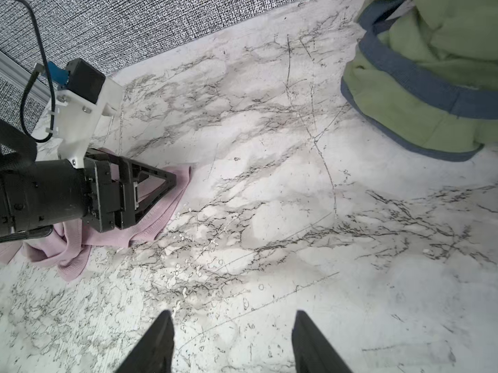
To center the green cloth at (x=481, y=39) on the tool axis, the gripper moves 0.16 metres right and 0.10 metres up.
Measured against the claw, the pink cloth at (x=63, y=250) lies left.
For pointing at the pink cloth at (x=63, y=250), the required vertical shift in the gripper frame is down.
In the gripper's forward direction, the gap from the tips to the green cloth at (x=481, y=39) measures 0.11 metres.
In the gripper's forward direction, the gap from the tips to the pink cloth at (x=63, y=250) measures 0.21 metres.
